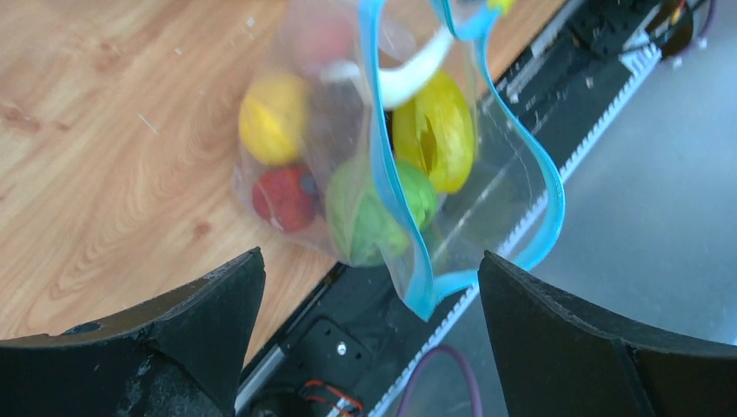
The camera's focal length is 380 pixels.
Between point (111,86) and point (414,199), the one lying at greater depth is point (111,86).
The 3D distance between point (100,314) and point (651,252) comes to 0.593 m.
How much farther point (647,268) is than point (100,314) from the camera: 0.122 m.
